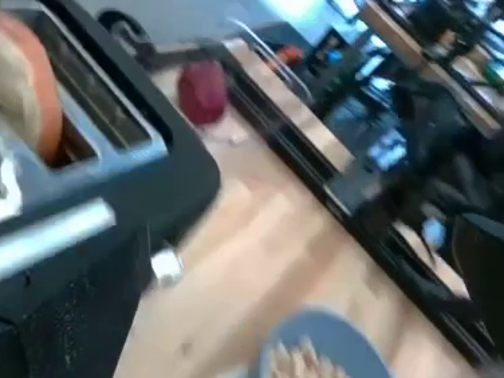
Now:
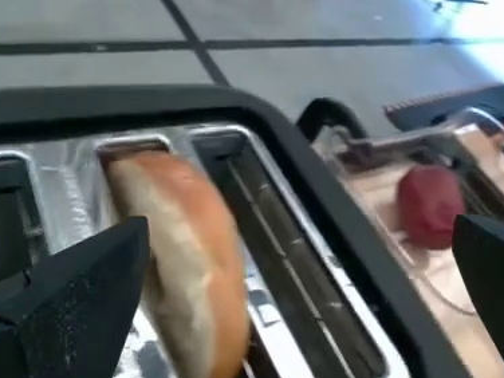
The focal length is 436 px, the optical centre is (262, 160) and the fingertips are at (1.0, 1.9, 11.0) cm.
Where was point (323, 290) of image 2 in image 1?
[111, 106]
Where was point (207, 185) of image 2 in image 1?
[23, 30]
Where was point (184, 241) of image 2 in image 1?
[12, 58]
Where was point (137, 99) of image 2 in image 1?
out of view
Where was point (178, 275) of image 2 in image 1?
[9, 78]
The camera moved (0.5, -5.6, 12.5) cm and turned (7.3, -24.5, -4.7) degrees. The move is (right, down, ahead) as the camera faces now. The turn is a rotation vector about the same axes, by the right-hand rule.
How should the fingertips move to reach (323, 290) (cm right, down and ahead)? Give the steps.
Same point in image 1: (111, 106)
Lens distortion: small
With the camera's turn undone = (111, 106) rotated by (-7.3, 24.5, 4.7) degrees = (306, 160)
Disparity in y = 160 − 290 = -130 px
Pixels from centre = 160 − 160 = 0 px
Depth = (focal length × move down − pixels from centre × move ahead) / disparity = (436 × (-5.6) − 0 × 12.5) / (-130) = (-2441.6 − 0) / (-130) = -2441.6 / (-130) = 18.8 cm
Right of the camera = (x − centre x) × depth / focal length = (323 − 262) × 18.8 / 436 = 2.6 cm
Down from the camera = (y − centre y) × depth / focal length = (290 − 160) × 18.8 / 436 = 5.6 cm
Offset = (right, down, depth) − fingertips = (2.6, 5.6, 18.8) − (1.0, 1.9, 11.0) = (1.6, 3.7, 7.8) cm
Is that point where the fingertips would close? no
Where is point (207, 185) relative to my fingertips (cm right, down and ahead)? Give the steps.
Same point in image 1: (23, 30)
Lens distortion: small
With the camera's turn undone = (23, 30) rotated by (-7.3, 24.5, 4.7) degrees = (240, 91)
Disparity in y = 91 − 185 = -94 px
Pixels from centre = 91 − 160 = -69 px
Depth = (focal length × move down − pixels from centre × move ahead) / disparity = (436 × (-5.6) − (-69) × 12.5) / (-94) = (-2441.6 − (-862.5)) / (-94) = -1579.1 / (-94) = 16.8 cm
Right of the camera = (x − centre x) × depth / focal length = (207 − 262) × 16.8 / 436 = -2.1 cm
Down from the camera = (y − centre y) × depth / focal length = (185 − 160) × 16.8 / 436 = 1.0 cm
Offset = (right, down, depth) − fingertips = (-2.1, 1.0, 16.8) − (1.0, 1.9, 11.0) = (-3.1, -0.9, 5.8) cm
Is that point where the fingertips would close? no
